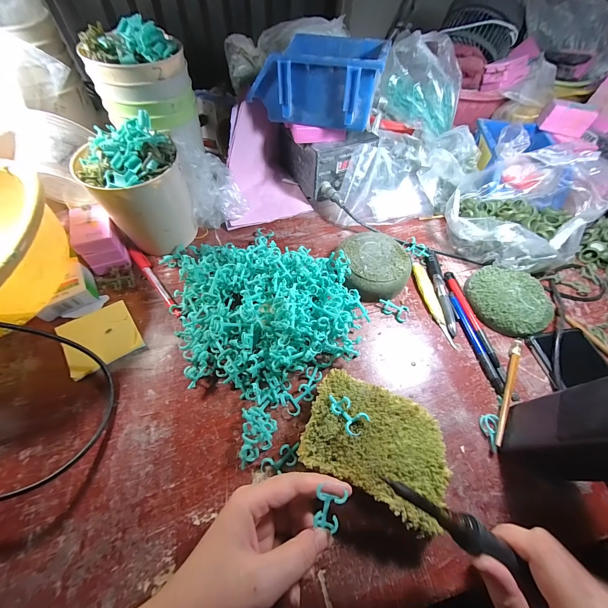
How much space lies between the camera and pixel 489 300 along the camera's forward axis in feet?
1.171

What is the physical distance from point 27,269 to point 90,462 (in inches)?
7.76

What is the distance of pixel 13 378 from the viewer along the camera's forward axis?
0.968 ft

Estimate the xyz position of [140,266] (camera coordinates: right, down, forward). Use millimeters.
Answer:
(-221, -51, 367)

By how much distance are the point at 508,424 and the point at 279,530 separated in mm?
251

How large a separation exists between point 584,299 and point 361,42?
1.591 feet

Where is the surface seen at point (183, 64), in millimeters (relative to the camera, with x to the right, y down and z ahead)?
(-148, -295, 334)

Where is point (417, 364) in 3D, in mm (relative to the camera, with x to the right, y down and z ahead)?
(137, 73, 327)

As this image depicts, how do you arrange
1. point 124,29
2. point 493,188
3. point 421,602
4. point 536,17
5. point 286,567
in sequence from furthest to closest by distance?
point 536,17 > point 493,188 > point 124,29 > point 421,602 > point 286,567

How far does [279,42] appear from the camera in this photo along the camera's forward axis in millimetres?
444

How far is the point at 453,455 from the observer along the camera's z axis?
27.8 cm

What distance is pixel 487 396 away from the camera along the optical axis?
0.311 meters

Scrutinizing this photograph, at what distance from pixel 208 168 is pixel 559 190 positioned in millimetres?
550

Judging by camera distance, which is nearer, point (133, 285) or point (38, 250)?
point (38, 250)

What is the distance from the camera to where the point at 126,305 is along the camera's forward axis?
0.349 m

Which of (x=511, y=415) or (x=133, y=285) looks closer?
(x=511, y=415)

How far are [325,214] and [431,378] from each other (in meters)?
0.298

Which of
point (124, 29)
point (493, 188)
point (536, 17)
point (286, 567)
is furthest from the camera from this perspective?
point (536, 17)

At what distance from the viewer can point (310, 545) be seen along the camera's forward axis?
0.629ft

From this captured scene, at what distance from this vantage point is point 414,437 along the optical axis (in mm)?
251

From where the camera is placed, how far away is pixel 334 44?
393mm

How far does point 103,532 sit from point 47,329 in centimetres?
23.5

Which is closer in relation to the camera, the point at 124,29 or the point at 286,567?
the point at 286,567
